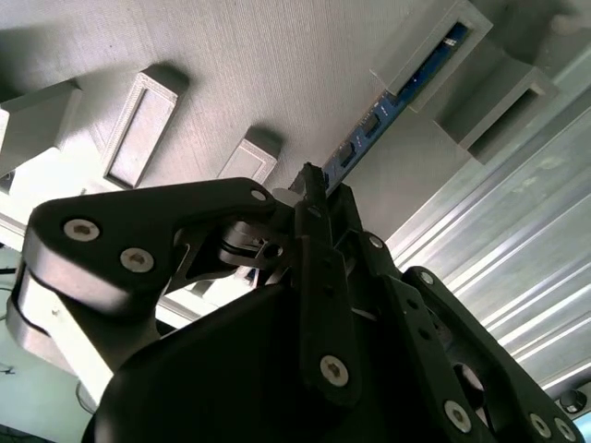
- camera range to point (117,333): 7.0 cm
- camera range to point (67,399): 166.6 cm
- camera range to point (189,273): 11.3 cm
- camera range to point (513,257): 19.9 cm
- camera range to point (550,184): 17.5 cm
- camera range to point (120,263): 7.2 cm
